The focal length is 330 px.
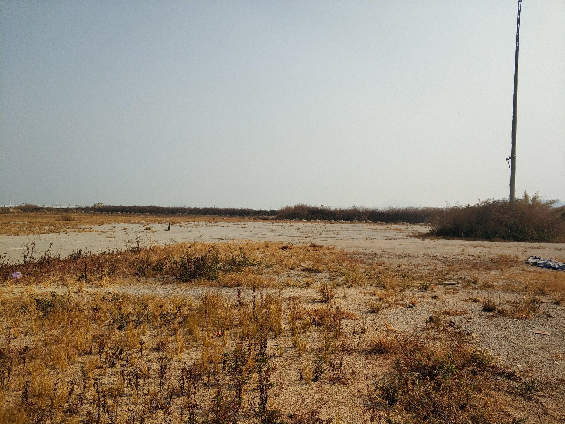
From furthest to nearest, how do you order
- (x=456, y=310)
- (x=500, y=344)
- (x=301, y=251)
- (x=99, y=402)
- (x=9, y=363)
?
(x=301, y=251) > (x=456, y=310) > (x=500, y=344) > (x=9, y=363) > (x=99, y=402)

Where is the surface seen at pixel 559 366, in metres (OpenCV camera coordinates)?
(4.16, 2.33, 5.02)

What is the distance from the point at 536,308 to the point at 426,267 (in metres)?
7.17

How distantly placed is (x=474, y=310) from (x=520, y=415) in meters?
4.85

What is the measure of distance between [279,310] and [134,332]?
283 centimetres

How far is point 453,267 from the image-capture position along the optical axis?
14923mm

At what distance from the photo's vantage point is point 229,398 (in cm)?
407

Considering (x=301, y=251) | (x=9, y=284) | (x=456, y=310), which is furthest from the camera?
(x=301, y=251)

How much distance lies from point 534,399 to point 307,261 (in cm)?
1264

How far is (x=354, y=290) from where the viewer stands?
35.1ft

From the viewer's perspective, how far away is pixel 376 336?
20.4ft

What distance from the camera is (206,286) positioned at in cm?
1098

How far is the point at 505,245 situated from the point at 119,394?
2812 cm

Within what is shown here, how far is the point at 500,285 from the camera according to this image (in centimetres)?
1133

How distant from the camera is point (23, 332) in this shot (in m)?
6.16

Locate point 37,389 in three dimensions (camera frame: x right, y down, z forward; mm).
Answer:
(-2958, 2139, 4028)

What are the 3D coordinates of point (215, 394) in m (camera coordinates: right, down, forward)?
(-0.84, 2.29, 4.20)

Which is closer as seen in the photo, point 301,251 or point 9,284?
point 9,284

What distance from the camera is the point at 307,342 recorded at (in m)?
5.94

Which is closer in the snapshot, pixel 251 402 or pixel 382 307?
pixel 251 402

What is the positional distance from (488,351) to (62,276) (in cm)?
1212

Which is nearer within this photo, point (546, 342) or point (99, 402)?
point (99, 402)

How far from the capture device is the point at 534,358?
5.36m
